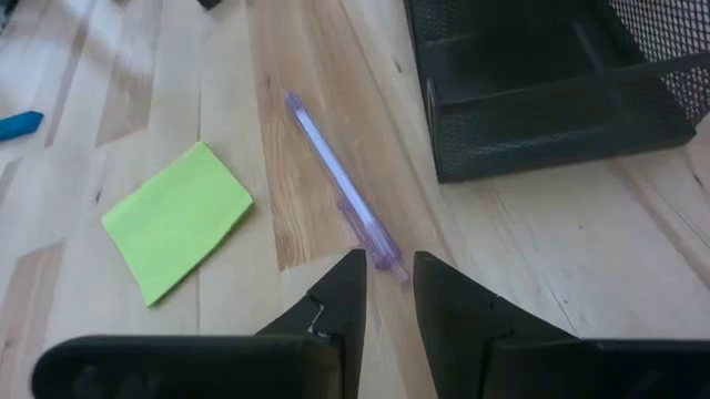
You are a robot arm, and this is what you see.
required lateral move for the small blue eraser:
left
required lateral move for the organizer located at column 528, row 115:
right
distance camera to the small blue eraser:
303 millimeters
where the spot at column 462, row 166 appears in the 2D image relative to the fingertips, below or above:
above
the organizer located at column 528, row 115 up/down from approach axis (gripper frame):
up: 36 millimeters
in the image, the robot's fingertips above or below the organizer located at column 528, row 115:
below
